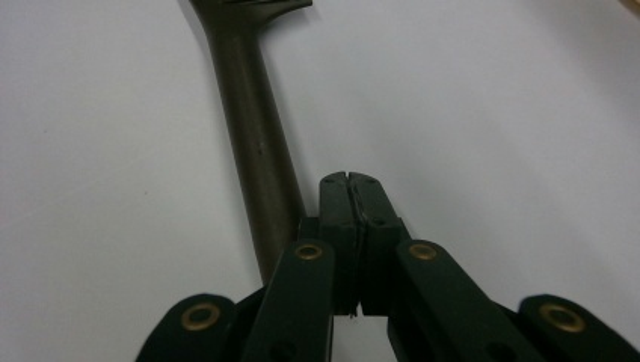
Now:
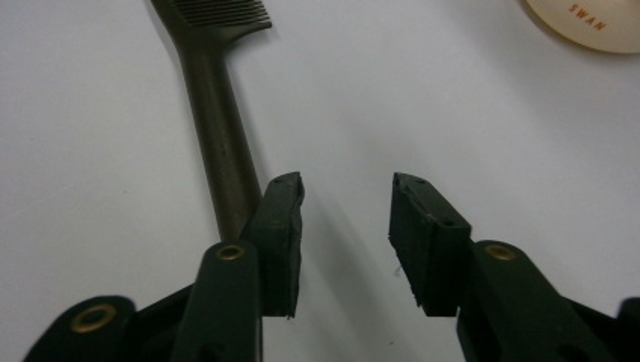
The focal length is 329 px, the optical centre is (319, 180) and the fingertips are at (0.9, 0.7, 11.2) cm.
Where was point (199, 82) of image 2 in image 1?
[231, 68]
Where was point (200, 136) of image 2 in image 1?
[231, 131]
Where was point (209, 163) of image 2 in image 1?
[242, 163]
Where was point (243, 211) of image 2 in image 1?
[283, 222]
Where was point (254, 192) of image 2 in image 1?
[294, 199]
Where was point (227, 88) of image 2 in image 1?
[262, 75]
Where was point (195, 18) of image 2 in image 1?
out of view
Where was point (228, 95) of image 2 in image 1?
[264, 84]
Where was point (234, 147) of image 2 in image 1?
[272, 145]
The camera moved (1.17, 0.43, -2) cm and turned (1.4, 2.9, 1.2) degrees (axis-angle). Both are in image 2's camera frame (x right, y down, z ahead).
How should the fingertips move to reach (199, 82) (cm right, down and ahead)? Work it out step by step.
Match in image 1: (231, 68)
Lens distortion: small
Corrected for the turn = (231, 68) rotated by (-1.4, -2.9, -1.2) degrees = (211, 77)
Parallax in x = 211 - 199 = 12 px
Pixels from centre = 211 - 319 = -108 px
Depth = (focal length × move right - pixels from centre × move ahead) / parallax = (329 × 1.17 - (-108) × (-2)) / 12 = (384.93 - 216) / 12 = 168.93 / 12 = 14.1 cm
Right of the camera = (x - centre x) × depth / focal length = (199 - 319) × 14.1 / 329 = -5.1 cm
Down from the camera = (y - centre y) × depth / focal length = (82 - 180) × 14.1 / 329 = -4.2 cm
From the fingertips = (right, down, depth) - fingertips = (-5.1, -4.2, 14.1) - (0.9, 0.7, 11.2) = (-6.0, -4.9, 2.9) cm
Between the fingers? no
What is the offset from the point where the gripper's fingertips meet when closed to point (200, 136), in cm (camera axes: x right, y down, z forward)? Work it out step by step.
Match in image 1: (231, 131)
Lens distortion: small
Corrected for the turn = (231, 131) rotated by (-1.4, -2.9, -1.2) degrees = (212, 141)
Parallax in x = 212 - 200 = 12 px
Pixels from centre = 212 - 319 = -107 px
Depth = (focal length × move right - pixels from centre × move ahead) / parallax = (329 × 1.17 - (-107) × (-2)) / 12 = (384.93 - 214) / 12 = 170.93 / 12 = 14.2 cm
Right of the camera = (x - centre x) × depth / focal length = (200 - 319) × 14.2 / 329 = -5.1 cm
Down from the camera = (y - centre y) × depth / focal length = (136 - 180) × 14.2 / 329 = -1.9 cm
From the fingertips = (right, down, depth) - fingertips = (-5.1, -1.9, 14.2) - (0.9, 0.7, 11.2) = (-6.0, -2.6, 3.0) cm
Between the fingers? no
